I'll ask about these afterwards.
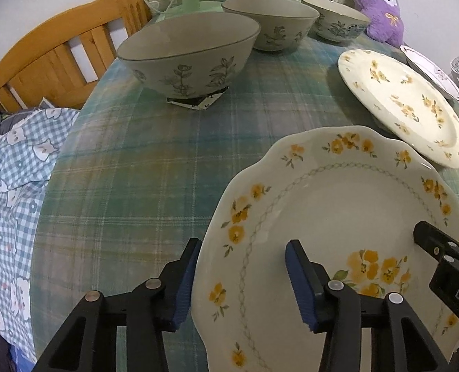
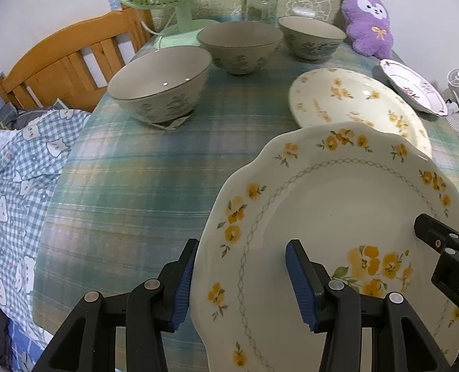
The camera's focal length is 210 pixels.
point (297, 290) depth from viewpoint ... 3 inches.
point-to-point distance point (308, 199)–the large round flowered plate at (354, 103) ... 9 inches.
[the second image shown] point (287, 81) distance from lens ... 11 inches.
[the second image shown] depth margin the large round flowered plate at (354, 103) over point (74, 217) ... 2 inches.
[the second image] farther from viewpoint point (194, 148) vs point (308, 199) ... Point (194, 148).
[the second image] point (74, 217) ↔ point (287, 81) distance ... 14 inches.
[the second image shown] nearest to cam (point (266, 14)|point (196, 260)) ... Point (196, 260).
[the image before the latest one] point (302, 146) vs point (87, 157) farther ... Point (87, 157).
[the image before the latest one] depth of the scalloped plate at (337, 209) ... 5 inches.
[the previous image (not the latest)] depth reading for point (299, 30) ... 7 inches.
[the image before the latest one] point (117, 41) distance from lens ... 18 inches.
